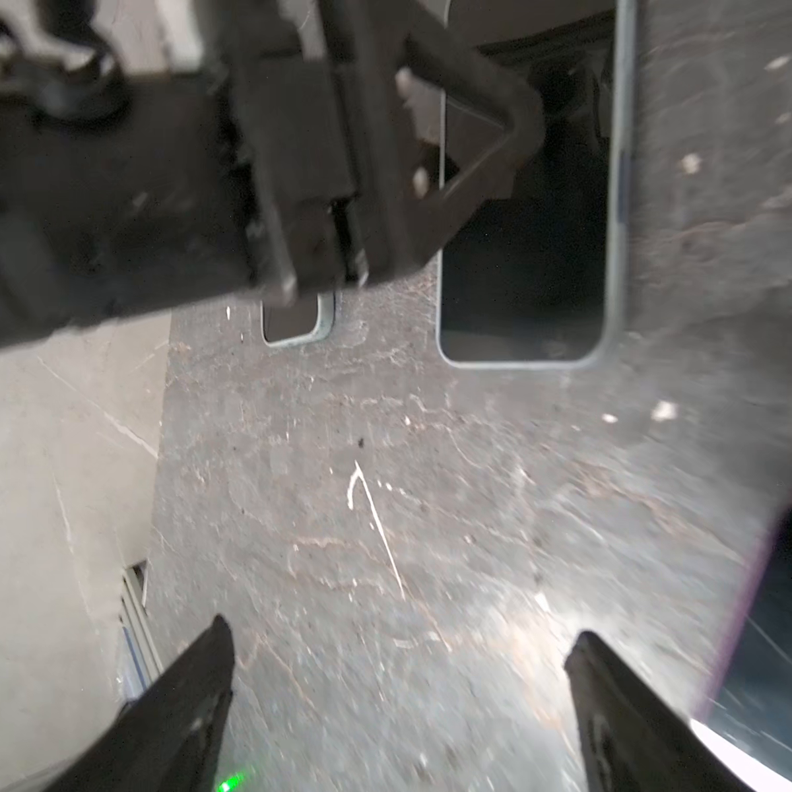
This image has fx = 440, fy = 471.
How far ahead of the fingertips is the phone seen at [298, 323], measured along the gripper's pointing direction? Roughly is fine. -> approximately 201 millimetres
is the phone seen at [298, 323] on the gripper's right side
Reply YES or NO. -> NO
In the gripper frame, how far must I translate up or down so I'm aligned with the phone seen at [298, 323]? Roughly is fine. -> up by 3 millimetres
